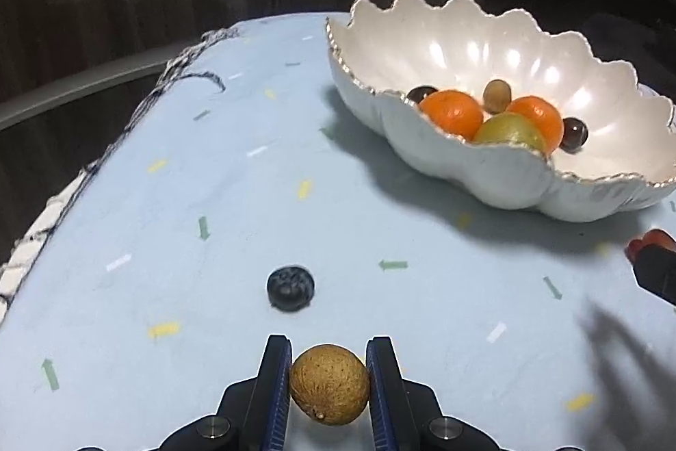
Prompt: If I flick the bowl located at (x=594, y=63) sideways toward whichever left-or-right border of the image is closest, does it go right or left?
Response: right

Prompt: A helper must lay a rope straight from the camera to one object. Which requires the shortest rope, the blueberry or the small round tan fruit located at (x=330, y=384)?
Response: the small round tan fruit

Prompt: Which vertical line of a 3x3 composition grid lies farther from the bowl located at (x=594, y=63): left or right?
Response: left

